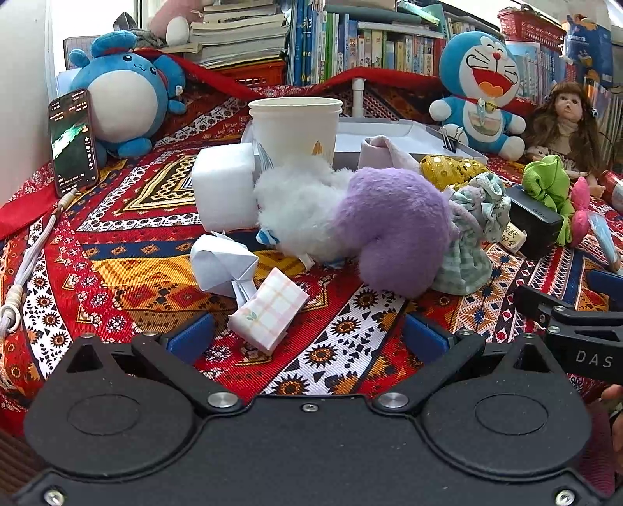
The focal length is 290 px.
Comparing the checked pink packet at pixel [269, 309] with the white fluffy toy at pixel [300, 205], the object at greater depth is the white fluffy toy.
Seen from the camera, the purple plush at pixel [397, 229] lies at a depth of 16 centimeters.
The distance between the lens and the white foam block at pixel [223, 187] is 20 centimeters.
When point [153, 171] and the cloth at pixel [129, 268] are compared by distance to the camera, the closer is the cloth at pixel [129, 268].
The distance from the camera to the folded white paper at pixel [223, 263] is 15 centimeters.
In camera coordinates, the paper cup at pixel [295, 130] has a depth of 20 centimeters.
